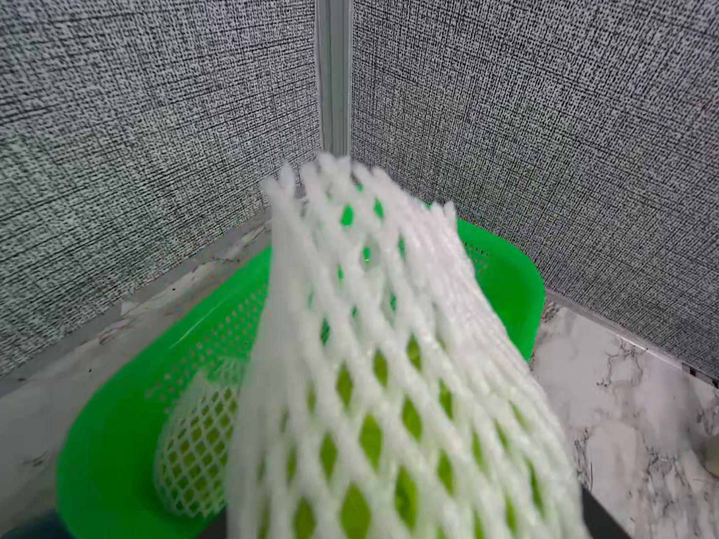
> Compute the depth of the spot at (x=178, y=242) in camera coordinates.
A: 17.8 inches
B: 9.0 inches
A
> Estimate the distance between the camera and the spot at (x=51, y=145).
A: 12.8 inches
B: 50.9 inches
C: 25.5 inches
A
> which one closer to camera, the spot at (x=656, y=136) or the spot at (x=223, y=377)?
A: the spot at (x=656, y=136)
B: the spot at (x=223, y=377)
B
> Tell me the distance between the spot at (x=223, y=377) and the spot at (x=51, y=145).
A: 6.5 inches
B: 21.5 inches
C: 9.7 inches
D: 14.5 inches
C
